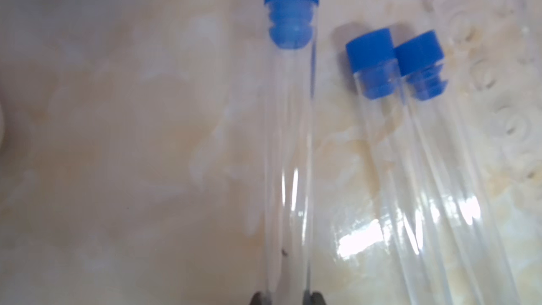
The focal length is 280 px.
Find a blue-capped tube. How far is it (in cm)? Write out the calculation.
Location: (411, 216)
Opposite edges: (382, 222), (440, 211)
Size in the image = sqrt((440 - 382)^2 + (222 - 211)^2) = 59 px
True size ≈ 2.4 cm
Depth = focal length * true size / size in the image = 280 * 2.4 / 59 = 11.4 cm
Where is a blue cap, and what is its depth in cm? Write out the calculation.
Location: (369, 50)
Opposite edges: (352, 71), (394, 59)
Size in the image = sqrt((394 - 352)^2 + (71 - 59)^2) = 44 px
True size ≈ 1.4 cm
Depth = focal length * true size / size in the image = 280 * 1.4 / 44 = 8.9 cm
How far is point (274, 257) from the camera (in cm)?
10.8
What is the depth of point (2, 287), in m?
0.104
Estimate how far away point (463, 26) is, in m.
0.105
